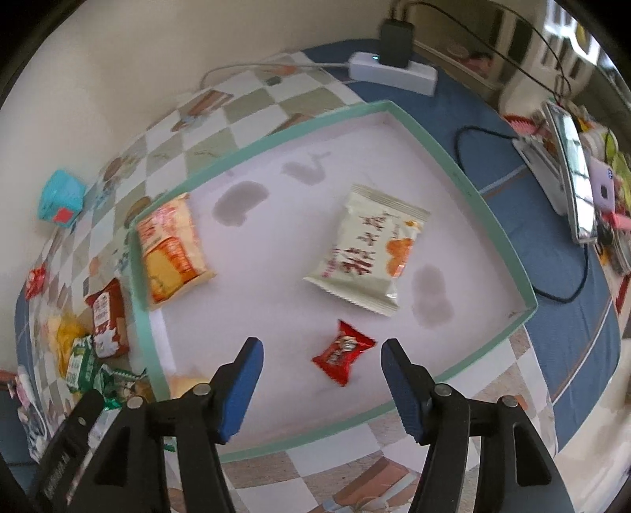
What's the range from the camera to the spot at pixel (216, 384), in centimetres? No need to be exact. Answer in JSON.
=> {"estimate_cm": 8}
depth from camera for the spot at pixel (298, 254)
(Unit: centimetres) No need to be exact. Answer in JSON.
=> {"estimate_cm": 19}
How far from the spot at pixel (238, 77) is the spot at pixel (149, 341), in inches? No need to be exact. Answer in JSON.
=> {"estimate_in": 15}
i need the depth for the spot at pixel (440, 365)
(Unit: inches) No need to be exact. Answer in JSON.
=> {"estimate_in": 6}
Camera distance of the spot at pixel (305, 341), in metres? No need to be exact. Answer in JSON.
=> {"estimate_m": 0.17}
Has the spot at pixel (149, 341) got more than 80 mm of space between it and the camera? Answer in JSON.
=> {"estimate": true}
